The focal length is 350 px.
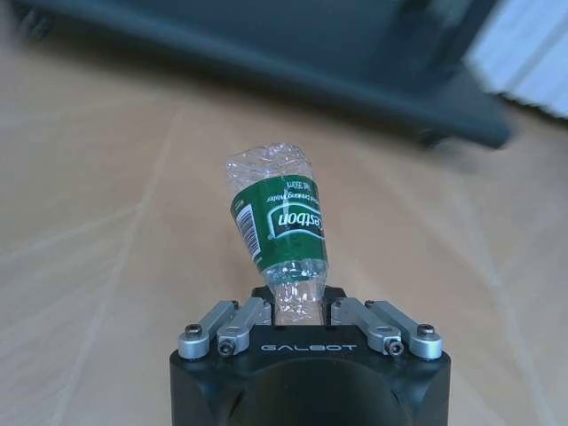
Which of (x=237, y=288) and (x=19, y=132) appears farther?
(x=19, y=132)

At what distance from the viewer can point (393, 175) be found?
1.544 feet

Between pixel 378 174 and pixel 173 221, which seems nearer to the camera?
pixel 173 221

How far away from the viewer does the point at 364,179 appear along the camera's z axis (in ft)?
1.461

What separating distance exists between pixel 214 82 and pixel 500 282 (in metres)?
0.444

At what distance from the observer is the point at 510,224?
1.620ft

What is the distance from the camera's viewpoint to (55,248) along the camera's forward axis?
269mm

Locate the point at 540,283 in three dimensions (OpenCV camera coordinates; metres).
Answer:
(0.325, 0.084, 0.425)

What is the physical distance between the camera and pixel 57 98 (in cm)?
37.6

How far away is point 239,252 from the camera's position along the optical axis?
1.040ft

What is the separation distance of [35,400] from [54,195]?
165mm

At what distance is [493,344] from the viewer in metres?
0.334

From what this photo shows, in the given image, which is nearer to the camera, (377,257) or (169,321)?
(169,321)

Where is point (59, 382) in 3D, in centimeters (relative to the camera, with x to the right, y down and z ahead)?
(-13.8, 10.5, 21.4)

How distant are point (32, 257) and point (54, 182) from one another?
0.079 metres

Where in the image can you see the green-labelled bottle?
[278,226]

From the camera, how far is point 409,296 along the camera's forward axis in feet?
1.111

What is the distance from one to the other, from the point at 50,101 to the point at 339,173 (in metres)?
0.337
